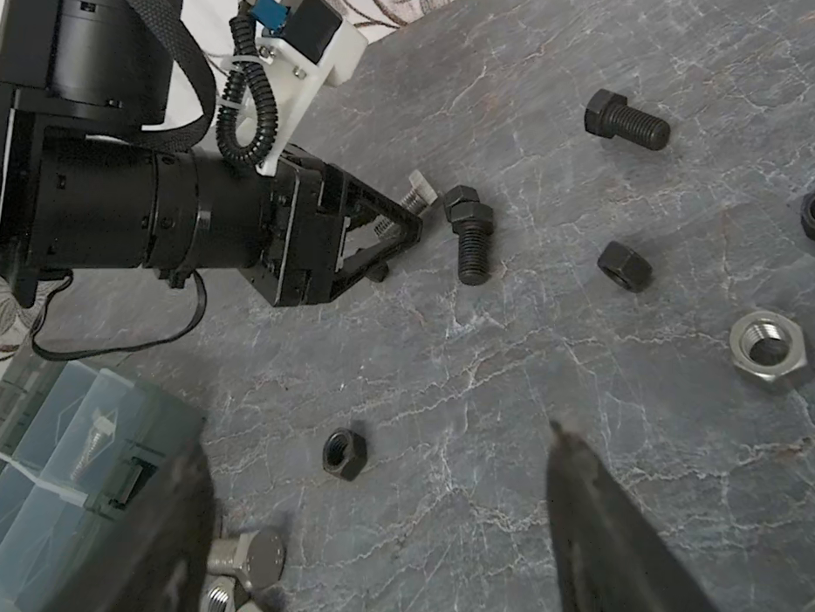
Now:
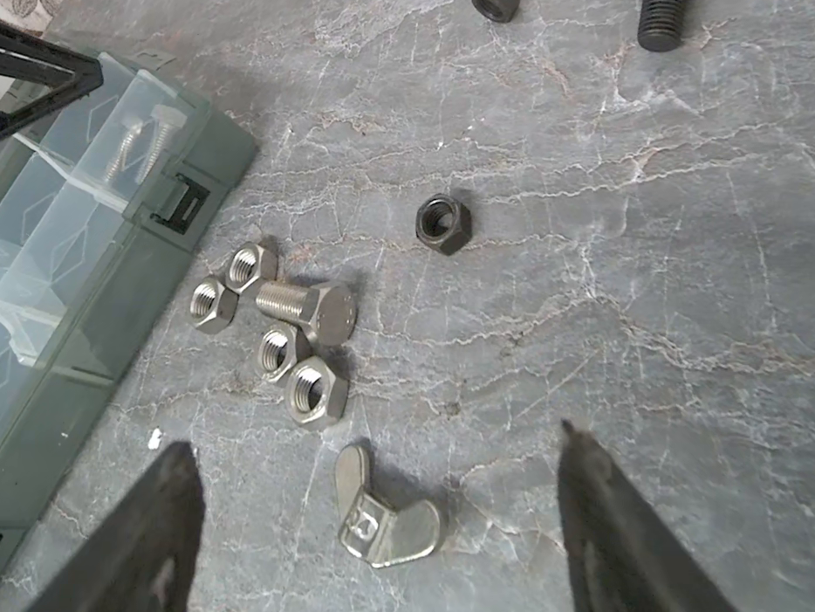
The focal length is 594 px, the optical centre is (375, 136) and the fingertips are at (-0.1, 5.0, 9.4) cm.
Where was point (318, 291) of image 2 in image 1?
[246, 536]
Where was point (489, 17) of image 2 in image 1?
[369, 276]
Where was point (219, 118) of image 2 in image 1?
[170, 398]
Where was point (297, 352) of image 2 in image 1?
[235, 602]
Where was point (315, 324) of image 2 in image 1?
[246, 568]
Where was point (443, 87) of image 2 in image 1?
[342, 338]
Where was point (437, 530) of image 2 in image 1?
out of view
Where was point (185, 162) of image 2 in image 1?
[139, 445]
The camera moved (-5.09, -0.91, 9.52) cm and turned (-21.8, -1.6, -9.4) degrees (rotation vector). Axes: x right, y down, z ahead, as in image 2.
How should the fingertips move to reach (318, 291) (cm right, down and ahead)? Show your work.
Same point in image 1: (246, 536)
Lens distortion: small
Corrected for the turn = (246, 536) rotated by (21.8, 1.6, 9.4) degrees = (244, 244)
Disparity in x = 244 - 318 = -74 px
Pixels from centre = 244 - 375 = -131 px
Depth = (focal length * move right - pixels from centre * move ahead) / disparity = (594 * (-5.09) - (-131) * 9.52) / (-74) = (-3023.46 - (-1247.12)) / (-74) = -1776.34 / (-74) = 24.0 cm
Right of the camera ≈ -2.3 cm
Down from the camera ≈ 5.9 cm
From the fingertips = (right, down, depth) - fingertips = (-2.3, 5.9, 24.0) - (-0.1, 5.0, 9.4) = (-2.2, 0.9, 14.6) cm
Is that point where the fingertips would close? no
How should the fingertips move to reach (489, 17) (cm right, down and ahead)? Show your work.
Same point in image 1: (369, 276)
Lens distortion: small
Corrected for the turn = (369, 276) rotated by (21.8, 1.6, 9.4) degrees = (382, 46)
Disparity in x = 382 - 489 = -107 px
Pixels from centre = 382 - 375 = 7 px
Depth = (focal length * move right - pixels from centre * move ahead) / disparity = (594 * (-5.09) - 7 * 9.52) / (-107) = (-3023.46 - 66.64) / (-107) = -3090.1 / (-107) = 28.9 cm
Right of the camera ≈ 5.6 cm
Down from the camera ≈ -5.5 cm
From the fingertips = (right, down, depth) - fingertips = (5.6, -5.5, 28.9) - (-0.1, 5.0, 9.4) = (5.7, -10.5, 19.5) cm
Is that point where the fingertips would close? no
